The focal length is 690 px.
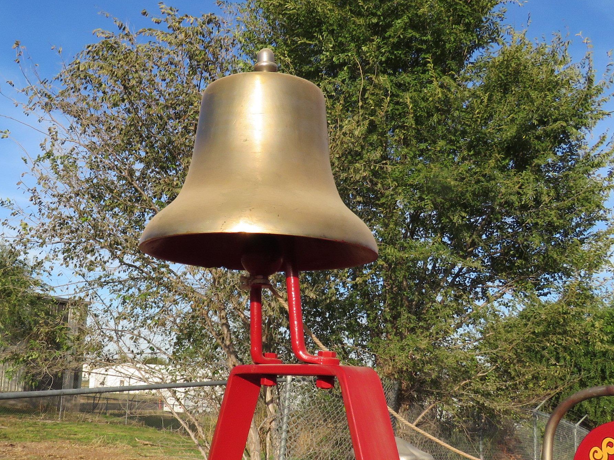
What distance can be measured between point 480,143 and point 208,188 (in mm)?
8703

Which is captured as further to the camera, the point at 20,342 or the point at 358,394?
the point at 20,342

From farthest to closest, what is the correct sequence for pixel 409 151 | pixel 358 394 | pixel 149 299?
pixel 409 151
pixel 149 299
pixel 358 394

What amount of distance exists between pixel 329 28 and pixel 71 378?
11776 mm

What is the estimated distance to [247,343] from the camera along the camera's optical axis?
24.4ft

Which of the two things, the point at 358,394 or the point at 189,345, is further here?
the point at 189,345

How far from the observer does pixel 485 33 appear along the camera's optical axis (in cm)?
1100

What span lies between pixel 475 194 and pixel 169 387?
8.14 m

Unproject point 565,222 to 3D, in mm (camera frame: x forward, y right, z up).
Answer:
(10061, 3515, 84)

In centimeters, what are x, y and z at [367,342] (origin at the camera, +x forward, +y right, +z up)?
(914, 77, -148)

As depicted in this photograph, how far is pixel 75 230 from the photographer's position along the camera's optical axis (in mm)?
7477

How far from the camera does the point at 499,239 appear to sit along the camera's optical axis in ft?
33.6

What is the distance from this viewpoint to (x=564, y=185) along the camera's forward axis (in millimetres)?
10222

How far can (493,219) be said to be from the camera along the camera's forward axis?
10149 millimetres

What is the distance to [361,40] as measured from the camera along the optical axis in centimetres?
1018

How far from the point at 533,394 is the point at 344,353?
8.54 ft

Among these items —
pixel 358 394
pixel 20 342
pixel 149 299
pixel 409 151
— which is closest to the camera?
pixel 358 394

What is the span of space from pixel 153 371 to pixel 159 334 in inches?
18.3

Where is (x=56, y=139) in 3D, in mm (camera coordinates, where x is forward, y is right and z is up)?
(7623, -2833, 1027)

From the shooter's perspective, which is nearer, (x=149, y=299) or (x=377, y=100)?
(x=149, y=299)

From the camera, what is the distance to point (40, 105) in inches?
302

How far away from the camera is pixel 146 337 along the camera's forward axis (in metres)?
7.48

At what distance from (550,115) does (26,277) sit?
24.1ft
